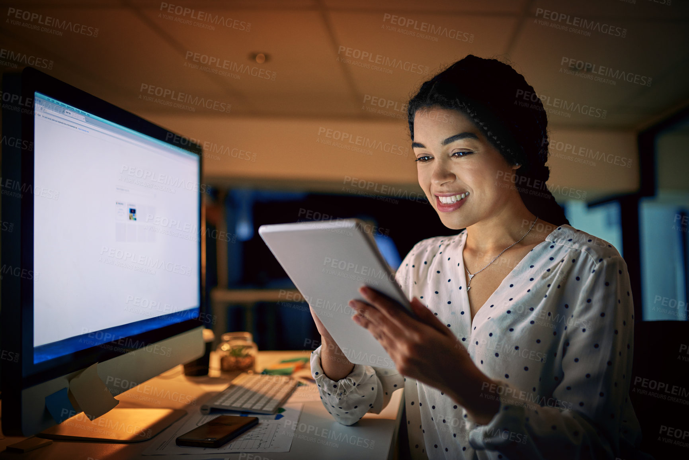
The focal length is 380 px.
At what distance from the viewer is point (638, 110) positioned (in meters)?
3.23

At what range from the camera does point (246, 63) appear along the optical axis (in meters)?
2.62

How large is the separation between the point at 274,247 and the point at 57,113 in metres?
0.46

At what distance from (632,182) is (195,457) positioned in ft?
14.5

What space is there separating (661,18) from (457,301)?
2.08 metres

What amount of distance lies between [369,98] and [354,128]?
1.84 feet

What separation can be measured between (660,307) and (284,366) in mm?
3929

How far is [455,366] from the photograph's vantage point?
25.6 inches

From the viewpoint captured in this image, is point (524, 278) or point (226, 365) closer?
point (524, 278)

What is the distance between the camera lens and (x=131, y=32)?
87.2 inches

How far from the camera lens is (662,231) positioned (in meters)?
3.62

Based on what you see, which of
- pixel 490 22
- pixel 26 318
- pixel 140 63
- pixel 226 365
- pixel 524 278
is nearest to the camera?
pixel 26 318

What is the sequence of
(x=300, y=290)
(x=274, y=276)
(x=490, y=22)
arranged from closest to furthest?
1. (x=300, y=290)
2. (x=490, y=22)
3. (x=274, y=276)

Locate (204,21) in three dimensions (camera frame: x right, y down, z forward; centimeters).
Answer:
(-77, -114, 210)

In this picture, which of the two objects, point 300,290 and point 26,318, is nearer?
point 26,318

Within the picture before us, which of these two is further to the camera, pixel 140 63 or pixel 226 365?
pixel 140 63

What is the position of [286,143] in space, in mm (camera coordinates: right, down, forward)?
(-567, -838, 3742)

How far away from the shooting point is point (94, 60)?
8.44ft

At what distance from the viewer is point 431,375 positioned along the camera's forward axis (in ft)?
2.13

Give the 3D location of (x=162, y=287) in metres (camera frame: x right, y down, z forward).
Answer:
(-0.48, 0.15, 1.01)

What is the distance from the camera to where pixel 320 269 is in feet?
2.35

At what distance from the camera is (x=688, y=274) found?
336 centimetres

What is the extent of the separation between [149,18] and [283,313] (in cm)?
249
